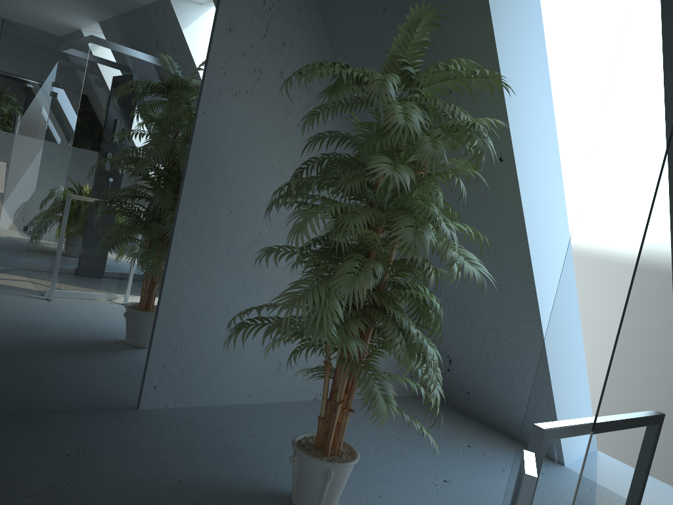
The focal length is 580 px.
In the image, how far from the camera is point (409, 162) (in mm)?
2354

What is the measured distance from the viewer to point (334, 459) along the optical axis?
2318mm

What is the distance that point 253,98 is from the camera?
3.03m

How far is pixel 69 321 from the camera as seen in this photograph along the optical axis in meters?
2.71

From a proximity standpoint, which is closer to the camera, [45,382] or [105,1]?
[105,1]

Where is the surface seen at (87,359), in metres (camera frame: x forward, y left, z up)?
(2.79, 1.19, -0.51)

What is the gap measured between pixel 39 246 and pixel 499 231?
2170 millimetres

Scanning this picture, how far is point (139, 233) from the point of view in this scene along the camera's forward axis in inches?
111

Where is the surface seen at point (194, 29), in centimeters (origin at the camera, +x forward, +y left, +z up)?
(279, 68, 106)

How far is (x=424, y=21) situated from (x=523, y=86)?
716 millimetres

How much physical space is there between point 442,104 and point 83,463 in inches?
78.3

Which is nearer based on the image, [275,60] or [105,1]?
[105,1]

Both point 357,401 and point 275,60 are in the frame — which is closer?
point 275,60

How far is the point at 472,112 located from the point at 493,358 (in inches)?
61.8

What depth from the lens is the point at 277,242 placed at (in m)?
3.29

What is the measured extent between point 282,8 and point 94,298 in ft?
5.71

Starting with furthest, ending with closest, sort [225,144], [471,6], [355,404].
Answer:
[355,404], [225,144], [471,6]

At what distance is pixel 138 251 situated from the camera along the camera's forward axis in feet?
9.31

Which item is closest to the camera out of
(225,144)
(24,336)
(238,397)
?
(24,336)

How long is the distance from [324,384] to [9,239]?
58.2 inches

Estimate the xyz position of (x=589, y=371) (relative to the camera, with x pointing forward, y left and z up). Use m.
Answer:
(0.65, -0.28, -0.13)

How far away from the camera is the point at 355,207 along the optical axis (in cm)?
205

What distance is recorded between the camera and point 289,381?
3545 mm
